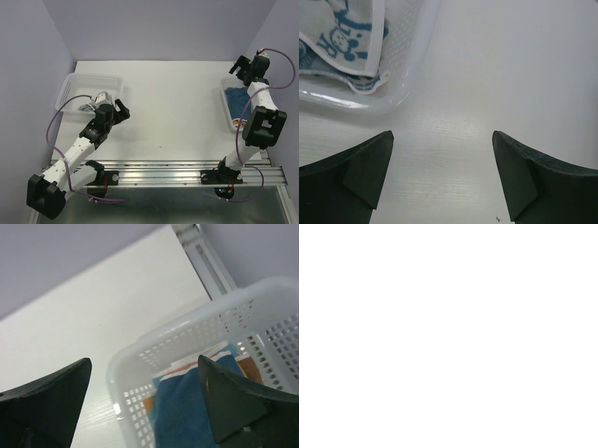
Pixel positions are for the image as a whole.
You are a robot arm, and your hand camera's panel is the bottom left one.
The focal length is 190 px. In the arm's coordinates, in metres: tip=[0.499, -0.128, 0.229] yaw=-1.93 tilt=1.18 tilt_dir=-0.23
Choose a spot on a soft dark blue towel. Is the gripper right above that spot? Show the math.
Soft dark blue towel: pixel (182, 410)
Spot straight below the gripper: (171, 373)
Error right in the image ≈ 0.016 m
Error up in the image ≈ -0.048 m
Image right, in the arm's axes = (cos(yaw), sin(yaw)) = (cos(-1.93), sin(-1.93)) = (-0.352, -0.936)
Image up, in the arm's axes = (-sin(yaw), cos(yaw)) = (0.936, -0.352)
Move = error right * image right + error up * image up = 0.016 * (-0.352, -0.936) + (-0.048) * (0.936, -0.352) = (-0.051, 0.002) m
Goal = tip + move = (0.499, -0.128) + (-0.051, 0.002) = (0.448, -0.126) m
Distance to move = sqrt((-0.051)^2 + 0.002^2) = 0.051 m
Lined up (within 0.02 m)? 0.051 >= 0.02, so no
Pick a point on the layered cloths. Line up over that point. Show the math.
Layered cloths: pixel (148, 403)
Spot straight below the gripper: (171, 373)
Error right in the image ≈ -0.033 m
Error up in the image ≈ -0.041 m
Image right, in the arm's axes = (cos(yaw), sin(yaw)) = (cos(-1.93), sin(-1.93)) = (-0.352, -0.936)
Image up, in the arm's axes = (-sin(yaw), cos(yaw)) = (0.936, -0.352)
Move = error right * image right + error up * image up = -0.033 * (-0.352, -0.936) + (-0.041) * (0.936, -0.352) = (-0.027, 0.045) m
Goal = tip + move = (0.499, -0.128) + (-0.027, 0.045) = (0.472, -0.083) m
Distance to move = sqrt((-0.027)^2 + 0.045^2) = 0.052 m
Lined up before the move (within 0.02 m)? 0.052 >= 0.02, so no
